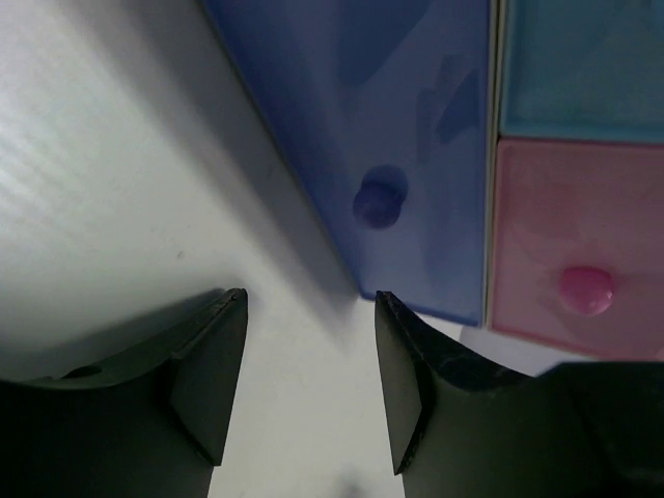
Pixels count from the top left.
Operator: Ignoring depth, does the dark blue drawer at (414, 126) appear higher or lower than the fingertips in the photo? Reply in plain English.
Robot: The dark blue drawer at (414, 126) is higher in the photo.
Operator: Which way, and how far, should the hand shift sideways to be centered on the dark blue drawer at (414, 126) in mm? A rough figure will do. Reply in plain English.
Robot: In the left-right direction, the dark blue drawer at (414, 126) is displaced from the claw by 32 millimetres right.
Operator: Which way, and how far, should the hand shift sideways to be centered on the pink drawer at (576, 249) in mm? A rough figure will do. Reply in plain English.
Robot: In the left-right direction, the pink drawer at (576, 249) is displaced from the claw by 100 millimetres right.
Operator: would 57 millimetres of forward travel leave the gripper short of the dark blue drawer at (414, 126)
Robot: No.
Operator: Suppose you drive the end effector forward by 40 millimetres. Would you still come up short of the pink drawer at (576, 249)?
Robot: No.
